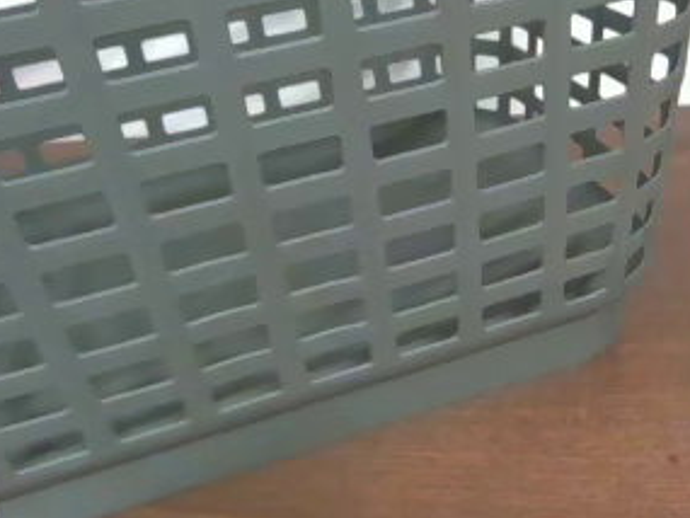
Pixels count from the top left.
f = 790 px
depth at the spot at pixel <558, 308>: 329 mm
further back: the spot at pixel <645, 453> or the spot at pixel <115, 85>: the spot at pixel <645, 453>
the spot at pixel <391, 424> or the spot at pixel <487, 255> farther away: the spot at pixel <391, 424>
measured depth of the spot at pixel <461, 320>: 317 mm
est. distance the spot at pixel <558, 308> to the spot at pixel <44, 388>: 199 mm
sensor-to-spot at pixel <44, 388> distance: 278 mm
